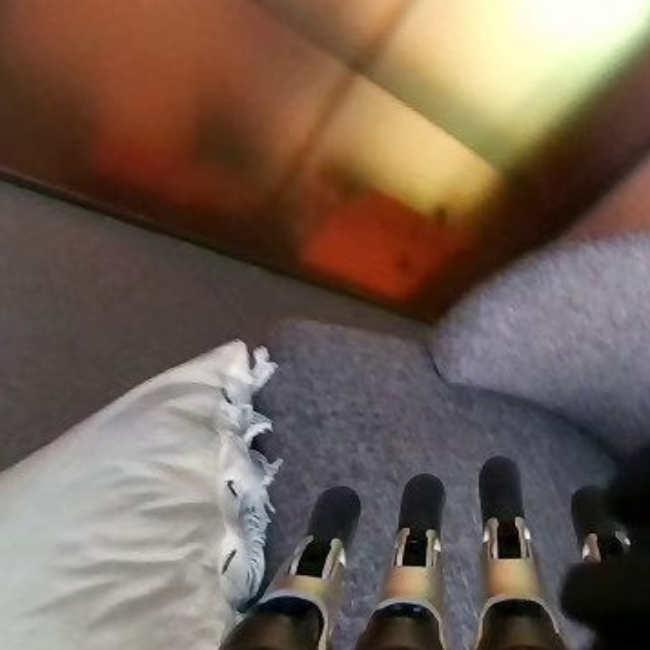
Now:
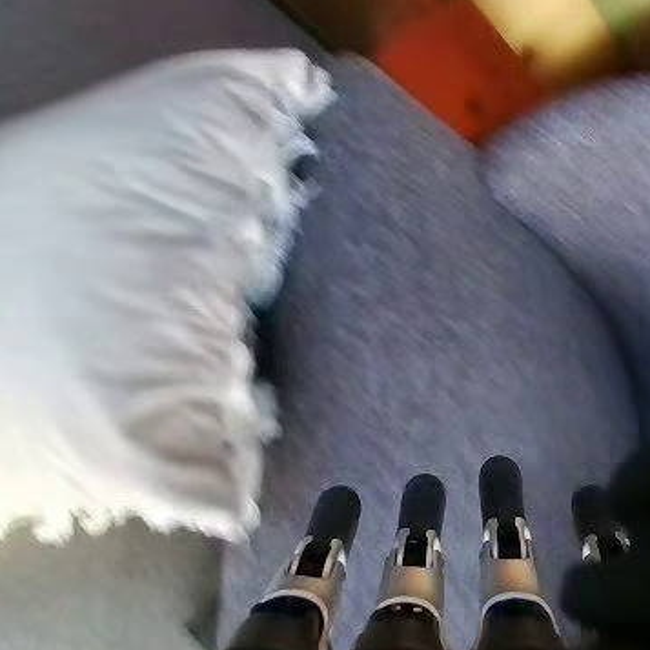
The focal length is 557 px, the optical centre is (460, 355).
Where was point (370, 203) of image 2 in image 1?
[338, 462]
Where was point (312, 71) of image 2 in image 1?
[252, 354]
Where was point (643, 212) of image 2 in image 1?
[596, 349]
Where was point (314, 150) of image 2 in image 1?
[268, 425]
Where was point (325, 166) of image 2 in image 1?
[285, 440]
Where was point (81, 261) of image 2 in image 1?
out of view
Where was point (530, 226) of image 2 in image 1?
[496, 395]
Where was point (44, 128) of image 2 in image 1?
[2, 509]
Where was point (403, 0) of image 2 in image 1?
[315, 207]
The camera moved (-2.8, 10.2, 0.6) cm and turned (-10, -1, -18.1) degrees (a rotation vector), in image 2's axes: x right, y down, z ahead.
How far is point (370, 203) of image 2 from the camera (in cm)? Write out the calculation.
Same point in image 1: (338, 462)
Lens distortion: small
With the camera's turn undone = (338, 462) rotated by (10, 1, 18.1) degrees = (338, 324)
Shift in y = 324 - 203 = 121 px
Pixels from centre = 324 - 355 = -31 px
Depth = (focal length · move down - pixels from centre · move ahead) / shift = (557 · 10.2 - (-31) · 0.6) / 121 = (5681.4 - (-18.6)) / 121 = 5700 / 121 = 47.1 cm
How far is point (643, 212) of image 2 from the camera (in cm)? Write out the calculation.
Same point in image 1: (596, 349)
Lens distortion: small
With the camera's turn undone = (596, 349) rotated by (10, 1, 18.1) degrees = (618, 297)
Shift in y = 297 - 212 = 85 px
Pixels from centre = 297 - 355 = -58 px
Depth = (focal length · move down - pixels from centre · move ahead) / shift = (557 · 10.2 - (-58) · 0.6) / 85 = (5681.4 - (-34.8)) / 85 = 5716.2 / 85 = 67.2 cm
